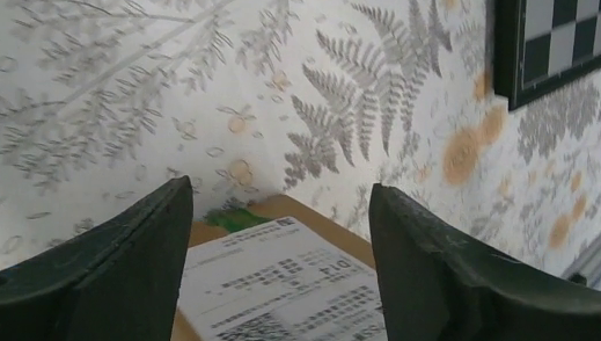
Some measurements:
Of point (500, 304) and point (442, 212), the one with the larger depth is point (442, 212).
The camera is separated from point (28, 292) by 0.068 m.
Of point (513, 313) and point (380, 120), the camera is farther from point (380, 120).
The camera is separated from point (37, 296) by 0.064 m.
